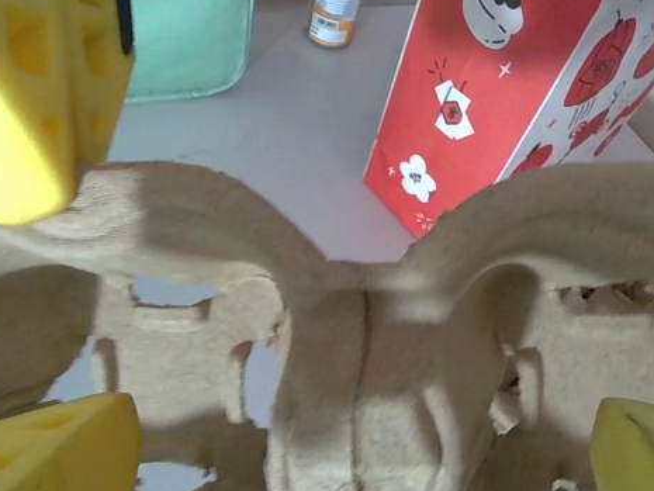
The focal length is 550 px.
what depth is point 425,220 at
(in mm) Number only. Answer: 435
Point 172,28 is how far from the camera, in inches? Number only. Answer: 17.1
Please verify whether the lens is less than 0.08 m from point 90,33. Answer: no
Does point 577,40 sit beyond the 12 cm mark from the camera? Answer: yes
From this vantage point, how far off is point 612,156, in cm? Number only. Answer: 56.9
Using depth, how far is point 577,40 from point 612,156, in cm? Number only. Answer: 34.3
